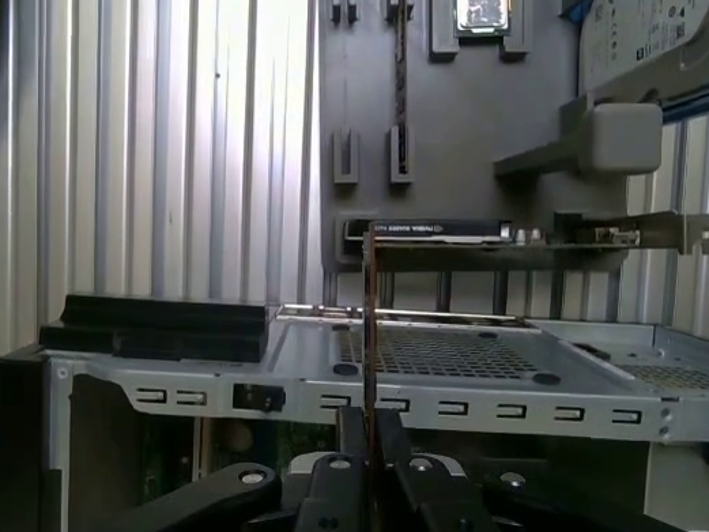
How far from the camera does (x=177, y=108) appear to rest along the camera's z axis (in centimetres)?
35.0

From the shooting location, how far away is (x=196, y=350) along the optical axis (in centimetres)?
21.3

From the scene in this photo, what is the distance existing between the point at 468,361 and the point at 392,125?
0.175 m

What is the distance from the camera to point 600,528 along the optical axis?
97 mm

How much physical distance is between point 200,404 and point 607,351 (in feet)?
0.859

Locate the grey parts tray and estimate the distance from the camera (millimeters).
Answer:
(438, 131), 354 millimeters

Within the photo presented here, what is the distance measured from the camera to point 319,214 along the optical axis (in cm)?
36.0

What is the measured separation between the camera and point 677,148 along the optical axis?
0.372 m

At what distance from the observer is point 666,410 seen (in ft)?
0.677

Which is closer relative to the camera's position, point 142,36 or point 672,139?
point 142,36

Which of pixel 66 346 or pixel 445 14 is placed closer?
pixel 66 346

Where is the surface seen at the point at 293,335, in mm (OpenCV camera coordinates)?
(-31, 35, 274)

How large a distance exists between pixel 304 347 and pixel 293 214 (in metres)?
0.133

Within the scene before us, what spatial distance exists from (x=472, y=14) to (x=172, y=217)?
23.4 centimetres

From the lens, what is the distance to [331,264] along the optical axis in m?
0.361

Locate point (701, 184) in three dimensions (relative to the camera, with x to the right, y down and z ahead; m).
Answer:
(0.237, -0.056, 0.375)

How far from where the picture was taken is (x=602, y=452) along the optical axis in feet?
0.851

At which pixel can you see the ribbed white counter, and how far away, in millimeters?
[165,105], 349 millimeters
